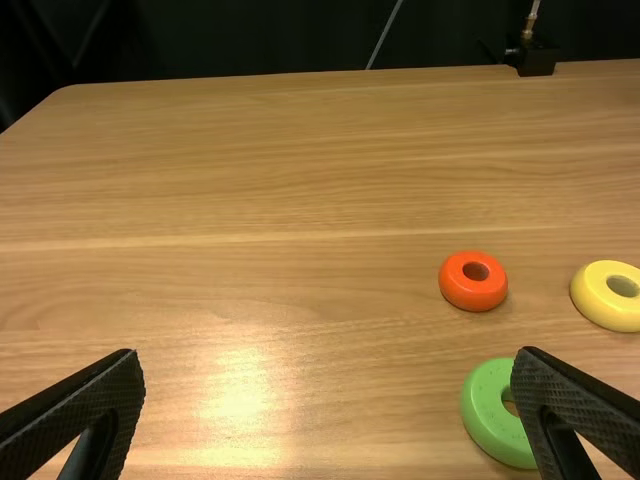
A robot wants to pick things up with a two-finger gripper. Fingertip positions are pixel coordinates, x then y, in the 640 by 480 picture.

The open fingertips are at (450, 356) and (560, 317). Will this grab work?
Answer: No

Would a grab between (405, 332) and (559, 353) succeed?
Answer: No

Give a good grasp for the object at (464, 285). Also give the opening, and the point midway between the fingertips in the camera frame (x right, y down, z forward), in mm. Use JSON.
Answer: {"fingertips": [[422, 273], [521, 305]], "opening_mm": 65, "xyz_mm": [98, 34, 260]}

